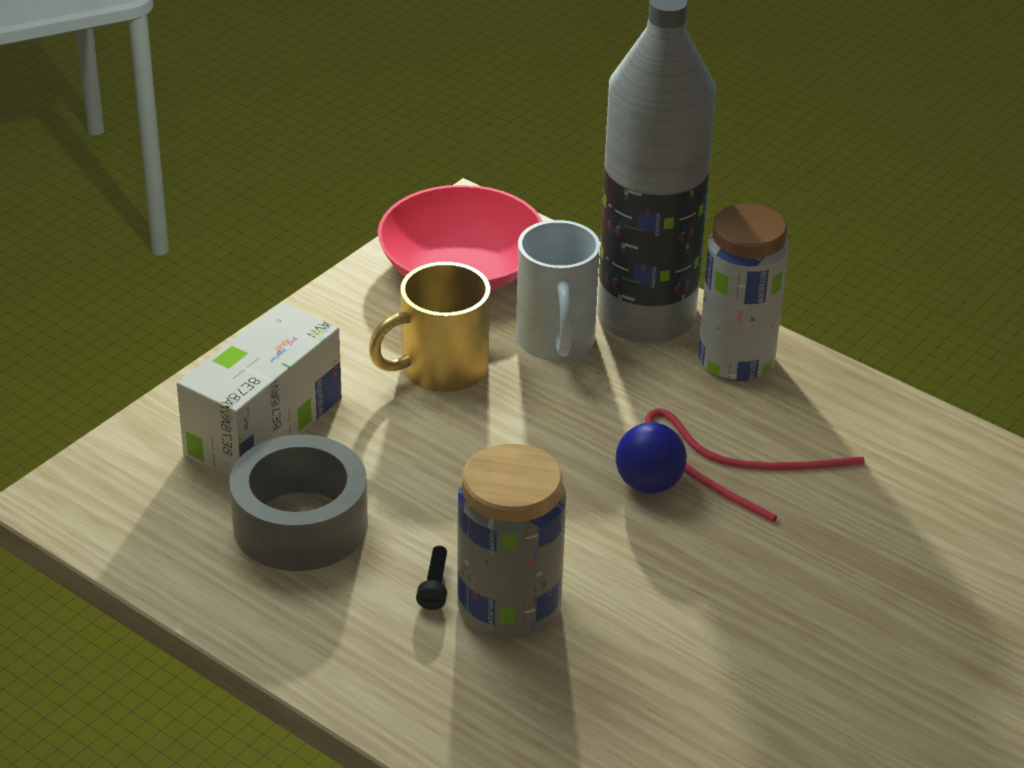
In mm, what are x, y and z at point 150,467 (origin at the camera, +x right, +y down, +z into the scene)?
(-292, 67, 1833)

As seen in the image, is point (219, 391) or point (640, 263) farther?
point (640, 263)

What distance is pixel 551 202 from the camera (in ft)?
12.37

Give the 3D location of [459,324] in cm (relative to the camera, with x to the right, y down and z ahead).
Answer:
(-4.3, -4.9, 187.2)

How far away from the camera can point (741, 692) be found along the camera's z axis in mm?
1653

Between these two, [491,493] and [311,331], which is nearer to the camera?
[491,493]

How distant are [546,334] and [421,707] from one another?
417 mm

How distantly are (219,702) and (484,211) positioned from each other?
1.04 metres

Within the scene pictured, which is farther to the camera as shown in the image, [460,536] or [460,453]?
[460,453]

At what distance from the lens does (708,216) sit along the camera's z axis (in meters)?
3.75

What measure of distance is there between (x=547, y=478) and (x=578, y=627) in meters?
0.14

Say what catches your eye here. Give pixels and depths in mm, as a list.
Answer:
- jar (743, 292): 1866 mm
- ball (651, 458): 1782 mm

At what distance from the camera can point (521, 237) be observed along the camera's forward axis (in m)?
1.92

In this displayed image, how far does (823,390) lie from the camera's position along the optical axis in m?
1.93

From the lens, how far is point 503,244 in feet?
6.78

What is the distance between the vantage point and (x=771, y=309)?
1.89 m

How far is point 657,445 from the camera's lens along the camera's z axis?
5.851 feet

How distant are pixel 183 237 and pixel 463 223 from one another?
65.62 inches
